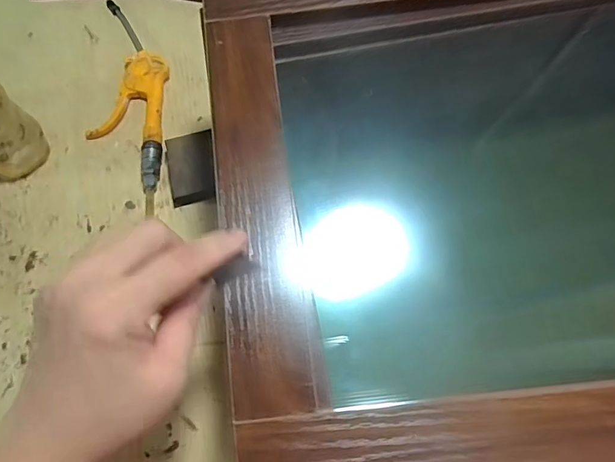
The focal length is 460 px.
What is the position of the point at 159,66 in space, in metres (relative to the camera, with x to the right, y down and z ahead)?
(-0.181, -0.200, 0.540)

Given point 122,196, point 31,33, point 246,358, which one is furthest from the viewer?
point 31,33

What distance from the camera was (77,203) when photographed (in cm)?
49.4

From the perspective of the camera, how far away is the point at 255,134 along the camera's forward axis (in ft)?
0.946

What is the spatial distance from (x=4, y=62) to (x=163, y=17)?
8.05 inches

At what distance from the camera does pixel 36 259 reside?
47.4 centimetres

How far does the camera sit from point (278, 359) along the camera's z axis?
25.2 cm

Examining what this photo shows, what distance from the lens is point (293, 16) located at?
32.1 cm

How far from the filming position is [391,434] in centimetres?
24.1

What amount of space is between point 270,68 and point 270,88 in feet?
0.054

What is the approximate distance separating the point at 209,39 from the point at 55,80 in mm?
338

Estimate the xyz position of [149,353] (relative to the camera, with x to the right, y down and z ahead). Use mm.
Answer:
(-72, 55, 203)

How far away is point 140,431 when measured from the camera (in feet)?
0.673

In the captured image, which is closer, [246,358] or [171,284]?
[171,284]

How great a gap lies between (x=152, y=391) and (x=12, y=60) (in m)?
0.530

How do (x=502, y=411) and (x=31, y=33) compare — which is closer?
(x=502, y=411)

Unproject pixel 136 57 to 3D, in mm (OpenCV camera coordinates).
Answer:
(-208, -210, 536)

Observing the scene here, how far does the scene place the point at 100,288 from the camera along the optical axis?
19.6 centimetres

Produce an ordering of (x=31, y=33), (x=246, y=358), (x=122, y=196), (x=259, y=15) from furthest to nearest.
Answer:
(x=31, y=33)
(x=122, y=196)
(x=259, y=15)
(x=246, y=358)

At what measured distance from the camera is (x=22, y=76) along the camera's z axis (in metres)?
0.534

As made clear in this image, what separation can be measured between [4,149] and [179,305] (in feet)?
1.141

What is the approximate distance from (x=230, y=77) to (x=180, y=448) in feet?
1.116

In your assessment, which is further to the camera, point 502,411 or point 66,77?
point 66,77
